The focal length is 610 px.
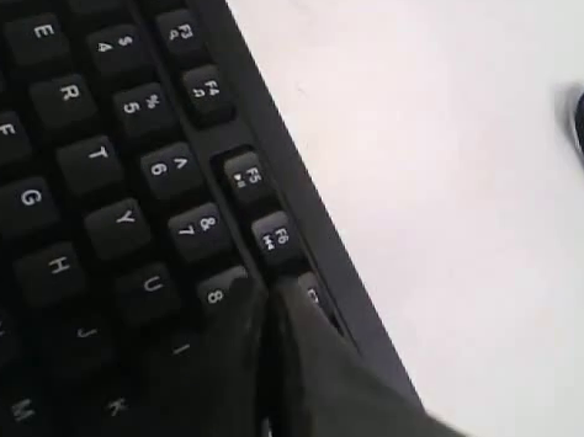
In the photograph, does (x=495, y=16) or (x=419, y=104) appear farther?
(x=495, y=16)

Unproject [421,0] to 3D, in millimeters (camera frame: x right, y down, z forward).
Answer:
(51, -85, 237)

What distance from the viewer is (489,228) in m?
0.223

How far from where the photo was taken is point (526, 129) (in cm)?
24.0

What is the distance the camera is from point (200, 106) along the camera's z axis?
0.170 m

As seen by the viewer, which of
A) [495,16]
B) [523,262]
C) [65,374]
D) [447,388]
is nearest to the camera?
[65,374]

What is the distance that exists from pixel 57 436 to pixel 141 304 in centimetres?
3.5

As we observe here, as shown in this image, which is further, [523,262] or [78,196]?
[523,262]

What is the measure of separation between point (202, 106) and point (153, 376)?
0.242 ft

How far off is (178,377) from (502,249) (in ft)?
0.554

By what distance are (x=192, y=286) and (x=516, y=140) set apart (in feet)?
0.472

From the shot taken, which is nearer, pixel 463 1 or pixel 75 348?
pixel 75 348

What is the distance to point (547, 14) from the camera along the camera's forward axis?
0.849ft

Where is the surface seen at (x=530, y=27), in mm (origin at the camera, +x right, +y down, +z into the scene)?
(98, -79, 253)

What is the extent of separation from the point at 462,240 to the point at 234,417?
0.164 metres

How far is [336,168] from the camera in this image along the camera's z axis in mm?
207

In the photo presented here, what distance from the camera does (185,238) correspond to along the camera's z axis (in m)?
0.160

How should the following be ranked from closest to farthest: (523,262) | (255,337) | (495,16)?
(255,337) → (523,262) → (495,16)

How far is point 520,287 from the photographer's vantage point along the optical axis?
0.727 feet

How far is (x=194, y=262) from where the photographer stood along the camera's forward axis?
160 millimetres

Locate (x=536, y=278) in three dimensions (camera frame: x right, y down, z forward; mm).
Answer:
(87, 21, 225)

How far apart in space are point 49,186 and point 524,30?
19.8 centimetres

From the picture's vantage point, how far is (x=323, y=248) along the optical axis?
17.4cm
